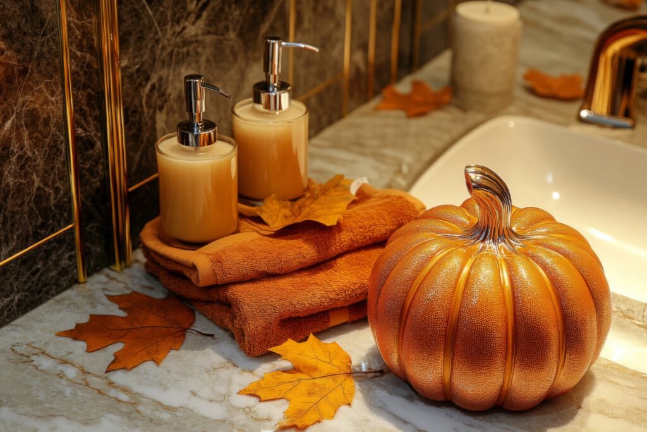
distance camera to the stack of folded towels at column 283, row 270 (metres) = 1.107
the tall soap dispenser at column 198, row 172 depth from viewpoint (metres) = 1.105
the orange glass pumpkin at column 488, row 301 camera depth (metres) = 0.969
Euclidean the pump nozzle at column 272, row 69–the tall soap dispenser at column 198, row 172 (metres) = 0.136
